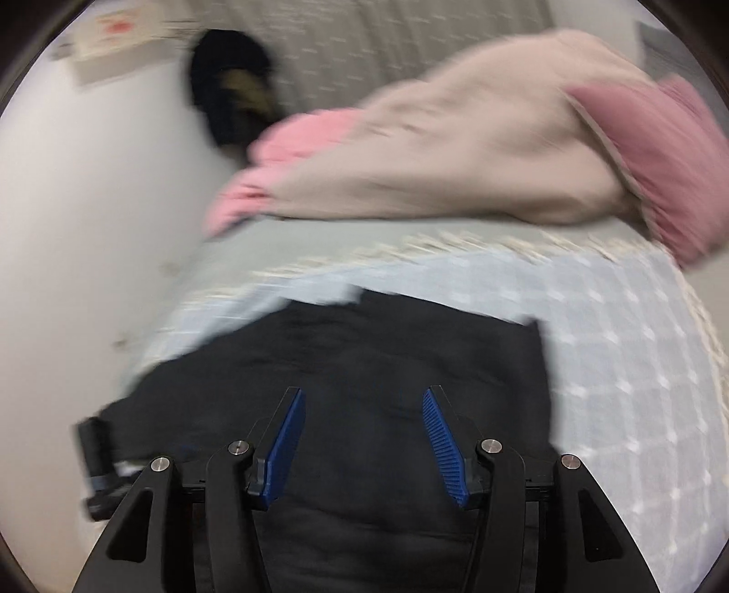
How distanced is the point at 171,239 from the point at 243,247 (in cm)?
118.6

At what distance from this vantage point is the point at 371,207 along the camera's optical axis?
504mm

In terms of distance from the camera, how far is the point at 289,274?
489 millimetres

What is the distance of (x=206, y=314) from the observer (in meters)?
0.487

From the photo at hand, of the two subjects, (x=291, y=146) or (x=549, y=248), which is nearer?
(x=549, y=248)

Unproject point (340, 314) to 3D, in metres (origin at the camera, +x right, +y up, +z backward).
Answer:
(-0.035, 0.010, -0.376)

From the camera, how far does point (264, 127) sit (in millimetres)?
1606

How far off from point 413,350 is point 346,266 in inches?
8.35

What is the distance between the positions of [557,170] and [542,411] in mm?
370

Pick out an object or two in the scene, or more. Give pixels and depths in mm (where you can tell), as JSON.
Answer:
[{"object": "beige garment", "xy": [455, 151], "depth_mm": 393}, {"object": "pink garment", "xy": [675, 164]}, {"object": "pale blue checked cloth", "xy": [615, 356]}]

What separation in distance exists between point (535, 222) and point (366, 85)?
187.3cm

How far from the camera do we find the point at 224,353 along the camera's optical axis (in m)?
0.384

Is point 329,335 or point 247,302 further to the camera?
point 247,302

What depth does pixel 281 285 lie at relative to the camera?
47.2 cm

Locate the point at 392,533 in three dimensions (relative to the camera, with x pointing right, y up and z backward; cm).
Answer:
(2.2, -17.9, -19.0)

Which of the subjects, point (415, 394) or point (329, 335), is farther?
point (329, 335)

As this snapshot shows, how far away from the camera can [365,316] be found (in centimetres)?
35.7

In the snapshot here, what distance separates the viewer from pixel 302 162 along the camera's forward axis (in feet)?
1.941
